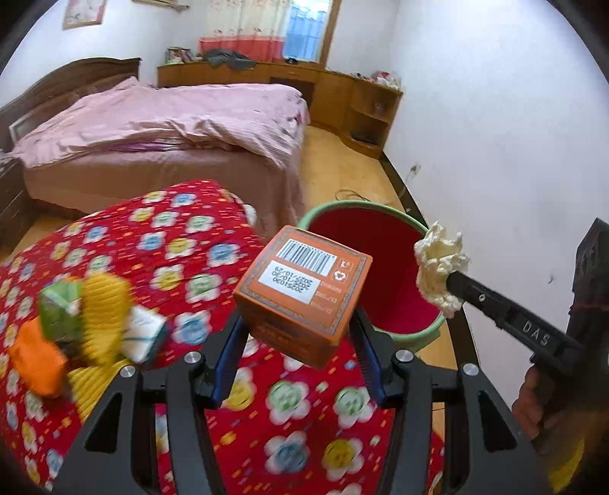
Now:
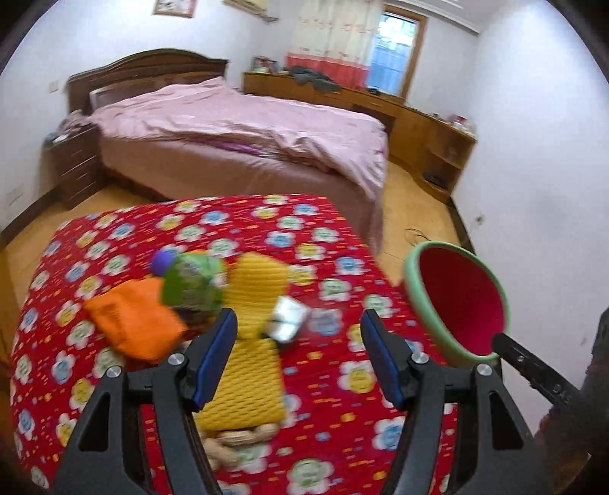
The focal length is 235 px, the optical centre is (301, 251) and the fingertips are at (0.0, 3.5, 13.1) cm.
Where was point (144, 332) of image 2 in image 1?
[40, 370]
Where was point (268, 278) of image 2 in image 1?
[108, 297]
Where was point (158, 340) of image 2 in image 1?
[50, 375]
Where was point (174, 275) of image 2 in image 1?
[42, 310]
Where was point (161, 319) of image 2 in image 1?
[47, 355]
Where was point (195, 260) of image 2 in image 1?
[53, 292]
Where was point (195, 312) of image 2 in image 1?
[66, 343]
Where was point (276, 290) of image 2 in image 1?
[115, 308]
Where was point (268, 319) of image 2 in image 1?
[120, 339]
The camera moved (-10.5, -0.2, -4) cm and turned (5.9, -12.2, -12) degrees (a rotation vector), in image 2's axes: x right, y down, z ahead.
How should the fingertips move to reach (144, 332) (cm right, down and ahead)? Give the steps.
In image 1: (40, 370)
Lens distortion: too large to triangulate
Depth ≈ 16.9 cm
Right of the camera ≈ -14.3 cm
Down from the camera ≈ 7.4 cm
From the fingertips = (right, down, depth) - fingertips = (-14.3, 7.4, 16.9) - (0.0, 3.5, 13.1) = (-14.3, 3.9, 3.8) cm
Would the fingertips close on that exact spot? no
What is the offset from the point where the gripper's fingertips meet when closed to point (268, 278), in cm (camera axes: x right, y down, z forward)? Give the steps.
In image 1: (108, 297)
Lens distortion: too large to triangulate
Depth ≈ 21.0 cm
Right of the camera = (x - centre x) × depth / focal length = (268 - 301) × 21.0 / 235 = -2.9 cm
Down from the camera = (y - centre y) × depth / focal length = (278 - 251) × 21.0 / 235 = 2.4 cm
From the fingertips = (right, down, depth) - fingertips = (-2.9, 2.4, 21.0) - (0.0, 3.5, 13.1) = (-2.9, -1.1, 7.9) cm
Would the fingertips close on that exact spot? no
